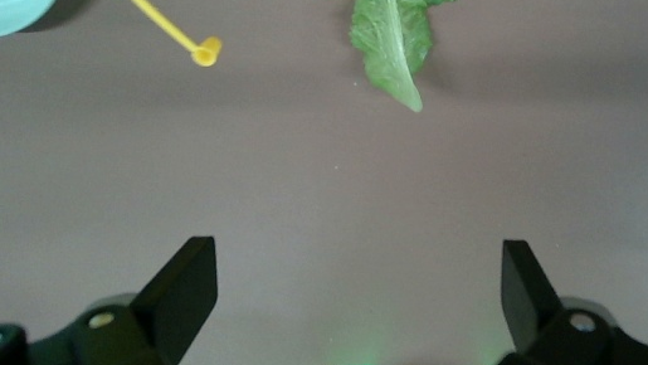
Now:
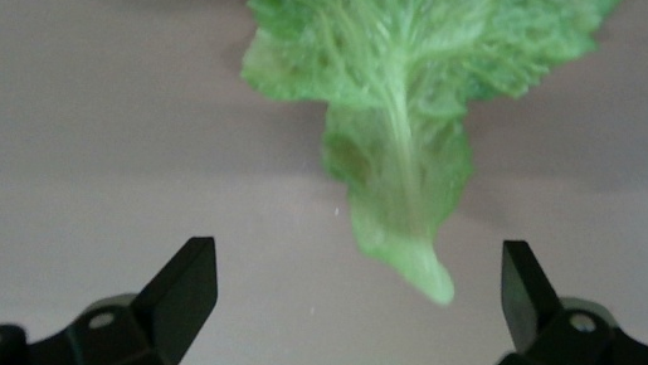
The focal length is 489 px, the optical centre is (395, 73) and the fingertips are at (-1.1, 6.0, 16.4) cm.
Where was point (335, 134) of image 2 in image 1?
[359, 14]
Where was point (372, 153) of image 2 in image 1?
[378, 24]
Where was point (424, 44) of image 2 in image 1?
out of view
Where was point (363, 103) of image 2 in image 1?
out of view
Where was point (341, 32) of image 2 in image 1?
out of view
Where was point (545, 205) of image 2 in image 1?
[474, 73]
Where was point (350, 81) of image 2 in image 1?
out of view
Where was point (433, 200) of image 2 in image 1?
[410, 55]
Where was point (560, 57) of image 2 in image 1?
out of view
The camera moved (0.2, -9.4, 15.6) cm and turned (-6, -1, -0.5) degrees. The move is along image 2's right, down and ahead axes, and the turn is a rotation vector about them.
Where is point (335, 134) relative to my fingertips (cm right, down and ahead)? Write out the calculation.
In image 1: (359, 14)
Lens distortion: small
With the camera's turn undone = (359, 14) rotated by (6, 1, 0.5) degrees = (368, -39)
Disparity in y = -39 − 134 = -173 px
Pixels from centre = -39 − 73 = -112 px
Depth = (focal length × move down − pixels from centre × move ahead) / disparity = (489 × (-9.4) − (-112) × 15.6) / (-173) = (-4596.6 − (-1747.2)) / (-173) = -2849.4 / (-173) = 16.5 cm
Right of the camera = (x − centre x) × depth / focal length = (335 − 395) × 16.5 / 489 = -2.0 cm
Down from the camera = (y − centre y) × depth / focal length = (134 − 73) × 16.5 / 489 = 2.1 cm
From the fingertips = (right, down, depth) − fingertips = (-2.0, 2.1, 16.5) − (-1.1, 6.0, 16.4) = (-0.9, -3.9, 0.1) cm
If I closed now, would that point be between the fingertips? no
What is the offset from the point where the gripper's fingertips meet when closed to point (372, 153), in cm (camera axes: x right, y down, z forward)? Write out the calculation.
In image 1: (378, 24)
Lens distortion: small
With the camera's turn undone = (378, 24) rotated by (6, 1, 0.5) degrees = (387, -29)
Disparity in y = -29 − 153 = -182 px
Pixels from centre = -29 − 73 = -102 px
Depth = (focal length × move down − pixels from centre × move ahead) / disparity = (489 × (-9.4) − (-102) × 15.6) / (-182) = (-4596.6 − (-1591.2)) / (-182) = -3005.4 / (-182) = 16.5 cm
Right of the camera = (x − centre x) × depth / focal length = (372 − 395) × 16.5 / 489 = -0.8 cm
Down from the camera = (y − centre y) × depth / focal length = (153 − 73) × 16.5 / 489 = 2.7 cm
From the fingertips = (right, down, depth) − fingertips = (-0.8, 2.7, 16.5) − (-1.1, 6.0, 16.4) = (0.3, -3.3, 0.1) cm
If I closed now, would that point be between the fingertips? no
